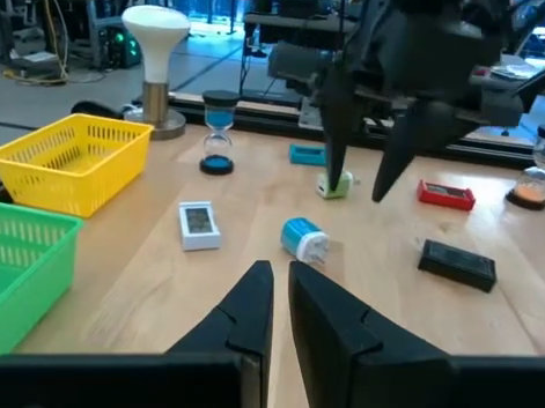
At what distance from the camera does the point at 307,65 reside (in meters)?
0.26

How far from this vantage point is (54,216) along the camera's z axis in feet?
0.87

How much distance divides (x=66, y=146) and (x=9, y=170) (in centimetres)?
11.4

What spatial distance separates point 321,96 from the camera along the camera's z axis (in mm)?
269

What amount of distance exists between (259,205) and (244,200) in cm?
2.0

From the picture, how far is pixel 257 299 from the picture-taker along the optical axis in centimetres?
7.9

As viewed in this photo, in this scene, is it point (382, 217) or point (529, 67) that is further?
point (529, 67)

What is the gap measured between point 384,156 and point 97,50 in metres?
4.04

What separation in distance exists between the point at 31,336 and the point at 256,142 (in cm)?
42.3

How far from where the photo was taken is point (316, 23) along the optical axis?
947 mm

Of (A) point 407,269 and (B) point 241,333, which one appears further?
(A) point 407,269

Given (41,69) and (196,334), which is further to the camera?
(41,69)

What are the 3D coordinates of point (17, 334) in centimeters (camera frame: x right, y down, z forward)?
(-16.4, 8.4, 22.6)

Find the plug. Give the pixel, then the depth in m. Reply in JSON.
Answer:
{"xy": [304, 240], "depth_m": 0.334}

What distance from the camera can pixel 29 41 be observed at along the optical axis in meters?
3.46

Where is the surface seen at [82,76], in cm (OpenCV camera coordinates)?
(-194.9, -130.7, 369.9)

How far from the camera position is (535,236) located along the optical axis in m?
0.44

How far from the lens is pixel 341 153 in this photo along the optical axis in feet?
0.94
